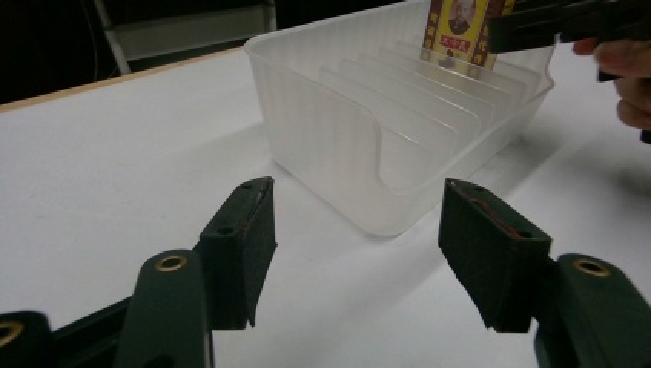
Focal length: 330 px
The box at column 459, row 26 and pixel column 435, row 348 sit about 24.6 cm from each other.
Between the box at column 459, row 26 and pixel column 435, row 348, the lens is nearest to pixel column 435, row 348.
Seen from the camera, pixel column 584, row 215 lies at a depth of 23.4 cm.
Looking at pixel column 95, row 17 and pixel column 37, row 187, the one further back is pixel column 95, row 17.
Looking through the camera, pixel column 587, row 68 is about 44.3 cm away.
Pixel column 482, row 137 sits 21.2 cm from the camera.
